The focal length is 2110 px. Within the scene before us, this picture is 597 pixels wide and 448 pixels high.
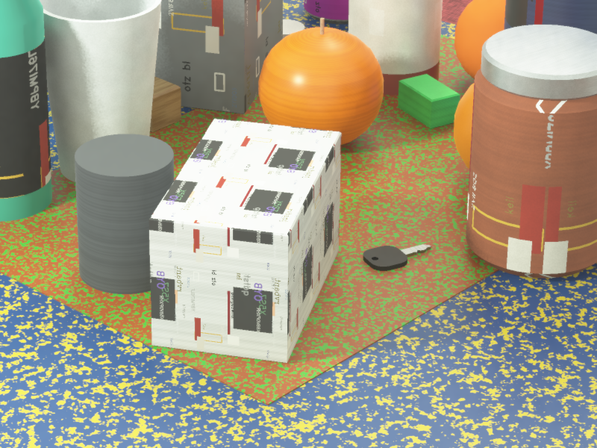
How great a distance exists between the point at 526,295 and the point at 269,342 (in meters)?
0.159

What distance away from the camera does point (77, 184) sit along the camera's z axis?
44.97 inches

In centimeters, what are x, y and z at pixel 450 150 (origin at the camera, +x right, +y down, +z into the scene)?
(9.5, -4.6, 132.2)

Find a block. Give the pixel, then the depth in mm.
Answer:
[427, 101], 1343 mm

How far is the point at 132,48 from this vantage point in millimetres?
1228

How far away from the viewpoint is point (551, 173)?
1140 mm

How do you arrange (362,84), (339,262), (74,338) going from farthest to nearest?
(362,84), (339,262), (74,338)

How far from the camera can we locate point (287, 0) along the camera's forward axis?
154.7 centimetres

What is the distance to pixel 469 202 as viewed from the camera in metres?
1.187

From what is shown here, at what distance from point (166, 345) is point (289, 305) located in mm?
72

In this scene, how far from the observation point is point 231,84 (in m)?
1.358

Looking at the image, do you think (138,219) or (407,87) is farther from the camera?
(407,87)

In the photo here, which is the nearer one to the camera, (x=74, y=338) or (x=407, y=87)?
(x=74, y=338)

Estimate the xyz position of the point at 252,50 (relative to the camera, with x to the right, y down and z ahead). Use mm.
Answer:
(-30, -112, 1364)

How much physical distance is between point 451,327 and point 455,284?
4.6 cm

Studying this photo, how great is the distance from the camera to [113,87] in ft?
4.056

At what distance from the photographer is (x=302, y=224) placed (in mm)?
1090

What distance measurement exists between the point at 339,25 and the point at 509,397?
0.499 metres

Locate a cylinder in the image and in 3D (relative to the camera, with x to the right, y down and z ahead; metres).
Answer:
[119, 208], at (-0.096, -0.008, 1.131)
